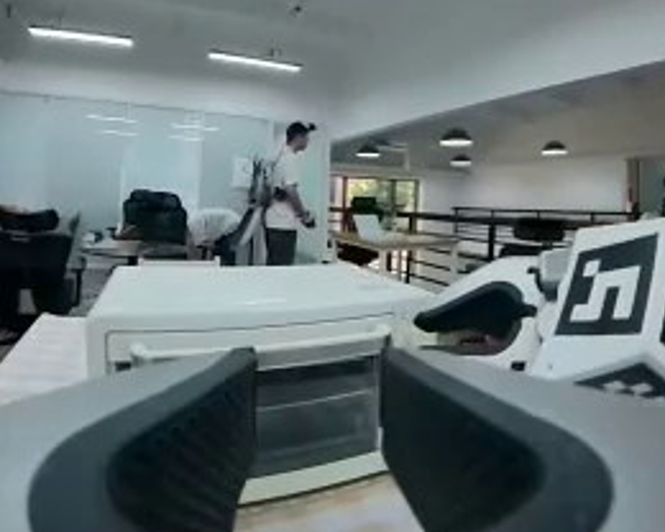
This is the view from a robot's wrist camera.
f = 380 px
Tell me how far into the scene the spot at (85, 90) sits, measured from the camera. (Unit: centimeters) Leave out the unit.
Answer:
432.8
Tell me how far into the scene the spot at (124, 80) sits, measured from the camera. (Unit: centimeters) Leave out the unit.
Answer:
454.1
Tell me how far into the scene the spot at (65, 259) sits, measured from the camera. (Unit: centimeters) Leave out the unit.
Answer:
193.2
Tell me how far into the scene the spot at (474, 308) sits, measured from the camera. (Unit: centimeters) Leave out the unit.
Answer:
29.5
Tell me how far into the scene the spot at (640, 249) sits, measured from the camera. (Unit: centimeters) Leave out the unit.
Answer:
15.9
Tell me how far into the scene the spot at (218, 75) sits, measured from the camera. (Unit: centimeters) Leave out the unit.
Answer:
510.3
